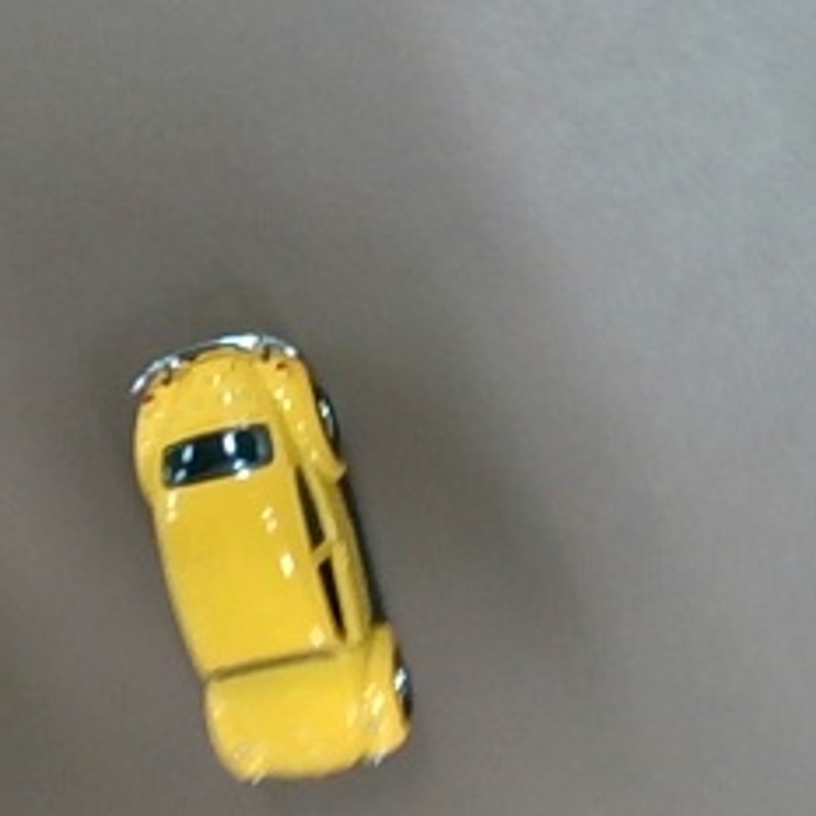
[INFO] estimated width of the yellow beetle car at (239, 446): 5 centimetres.
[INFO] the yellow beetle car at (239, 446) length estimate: 10 centimetres.
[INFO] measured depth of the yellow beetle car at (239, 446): 30 centimetres.
